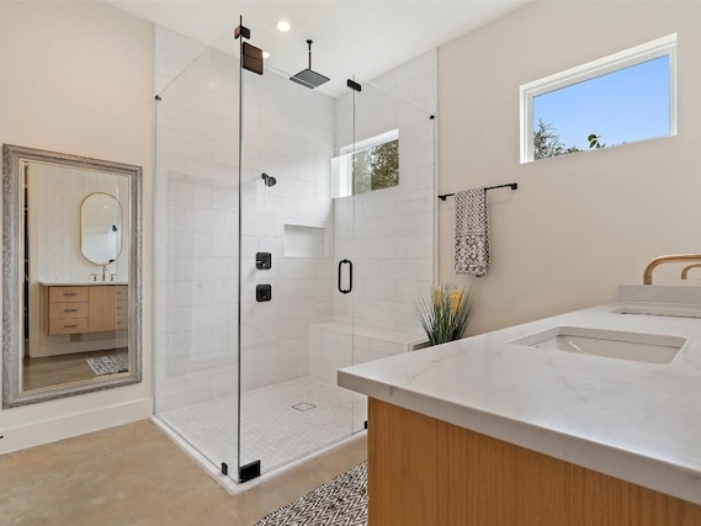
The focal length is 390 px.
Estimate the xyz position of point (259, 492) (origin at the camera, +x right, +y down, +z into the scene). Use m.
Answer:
(-0.44, 1.10, 1.90)

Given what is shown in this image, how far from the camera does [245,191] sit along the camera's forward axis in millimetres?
2701

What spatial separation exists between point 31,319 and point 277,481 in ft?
5.97

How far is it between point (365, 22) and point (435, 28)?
550 mm

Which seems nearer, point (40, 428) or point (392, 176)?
point (40, 428)

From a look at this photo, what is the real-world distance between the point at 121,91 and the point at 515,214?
2907mm

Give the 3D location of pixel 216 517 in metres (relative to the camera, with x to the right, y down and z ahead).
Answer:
(-0.58, 1.09, 1.70)

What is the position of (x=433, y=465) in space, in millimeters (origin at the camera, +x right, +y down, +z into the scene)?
(141, 344, 667)

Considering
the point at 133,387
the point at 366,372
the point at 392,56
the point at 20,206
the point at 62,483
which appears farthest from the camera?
the point at 392,56

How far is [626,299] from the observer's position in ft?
7.24

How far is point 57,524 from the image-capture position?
168 cm

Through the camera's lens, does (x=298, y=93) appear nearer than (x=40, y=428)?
No

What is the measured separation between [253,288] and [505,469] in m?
2.71

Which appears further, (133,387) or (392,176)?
(392,176)

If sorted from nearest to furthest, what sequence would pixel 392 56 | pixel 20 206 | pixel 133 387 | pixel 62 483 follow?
1. pixel 62 483
2. pixel 20 206
3. pixel 133 387
4. pixel 392 56

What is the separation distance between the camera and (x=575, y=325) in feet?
4.53

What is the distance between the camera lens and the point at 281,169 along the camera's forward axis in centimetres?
332

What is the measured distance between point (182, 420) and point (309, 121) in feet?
8.64

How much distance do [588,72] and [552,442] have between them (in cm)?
283

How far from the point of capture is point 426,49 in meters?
3.31

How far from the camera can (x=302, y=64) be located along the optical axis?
130 inches

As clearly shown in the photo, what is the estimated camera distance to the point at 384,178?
11.8 feet

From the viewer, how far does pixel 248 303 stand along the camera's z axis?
119 inches
